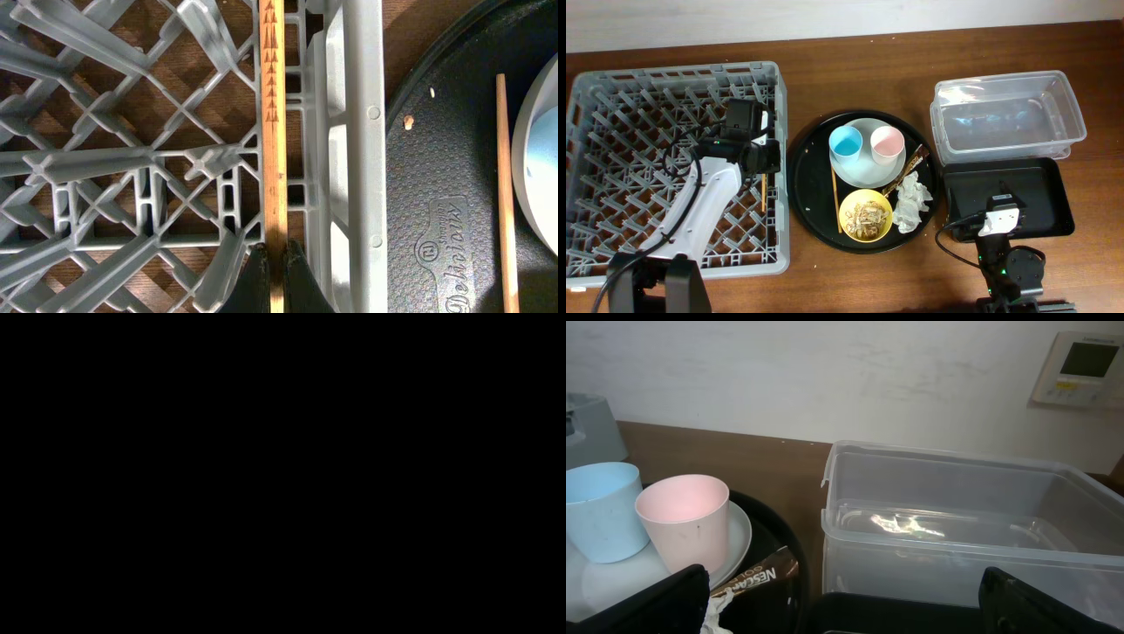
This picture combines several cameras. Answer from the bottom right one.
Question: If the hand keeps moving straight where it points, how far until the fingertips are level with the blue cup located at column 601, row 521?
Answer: about 14.2 cm

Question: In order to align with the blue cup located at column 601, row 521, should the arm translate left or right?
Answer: left

